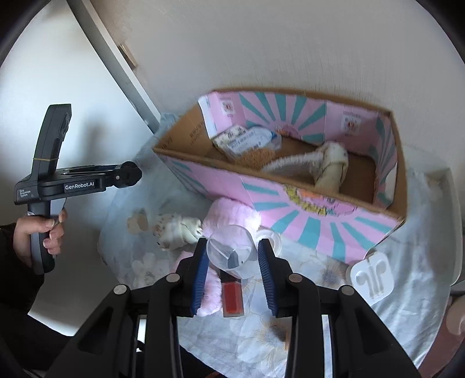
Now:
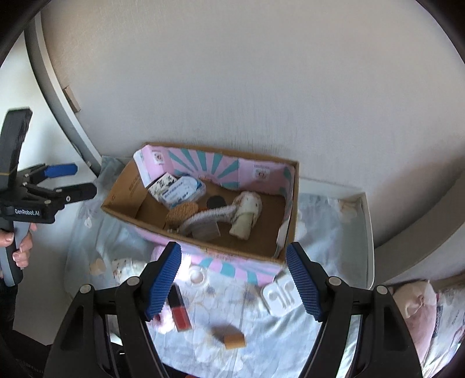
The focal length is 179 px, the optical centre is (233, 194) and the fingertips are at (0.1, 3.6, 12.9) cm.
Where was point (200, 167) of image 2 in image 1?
[277, 117]
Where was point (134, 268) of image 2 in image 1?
[182, 224]
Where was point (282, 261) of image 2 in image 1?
[399, 216]
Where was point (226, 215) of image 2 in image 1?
[312, 164]
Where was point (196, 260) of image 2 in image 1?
[269, 222]
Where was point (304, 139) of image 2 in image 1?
[395, 87]
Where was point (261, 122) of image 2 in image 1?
[348, 63]
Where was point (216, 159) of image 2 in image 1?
[299, 104]
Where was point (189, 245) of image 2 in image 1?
[269, 184]
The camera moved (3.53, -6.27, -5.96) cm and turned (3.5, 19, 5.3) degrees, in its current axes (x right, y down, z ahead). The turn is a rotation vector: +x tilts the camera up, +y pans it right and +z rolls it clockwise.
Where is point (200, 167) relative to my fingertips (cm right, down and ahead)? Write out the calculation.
In image 1: (277, 117)
Lens distortion: too large to triangulate
Depth ~ 34.9 cm
Right of the camera ~ -6.6 cm
Down from the camera ~ -5.3 cm
Offset = (right, down, depth) - fingertips = (-6.6, -5.3, 34.9) - (0.1, 3.6, 12.9) = (-6.7, -8.9, 22.0) cm
Between the fingers? no
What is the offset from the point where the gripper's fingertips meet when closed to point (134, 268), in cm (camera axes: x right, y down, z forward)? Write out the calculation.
In image 1: (182, 224)
Lens distortion: too large to triangulate
Depth ~ 25.2 cm
Right of the camera ~ -16.9 cm
Down from the camera ~ 12.6 cm
Offset = (right, down, depth) - fingertips = (-16.9, 12.6, 25.2) - (0.1, 3.6, 12.9) = (-17.0, 9.0, 12.3) cm
Between the fingers? no
